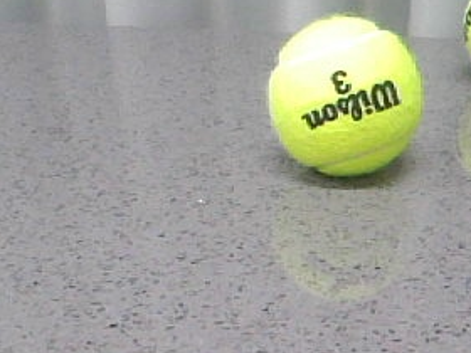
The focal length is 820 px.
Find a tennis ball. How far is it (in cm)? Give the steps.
Pixel: (345, 81)
Edge pixels: (310, 165), (379, 27)
Span in the image = √((379 - 310)² + (165 - 27)²) = 154 px
Actual span ≈ 6.6 cm
Depth = focal length · actual span / span in the image = 820 · 6.6 / 154 = 35.1 cm
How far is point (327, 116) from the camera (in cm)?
34.5
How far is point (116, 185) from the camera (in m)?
0.364
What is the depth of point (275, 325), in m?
0.265
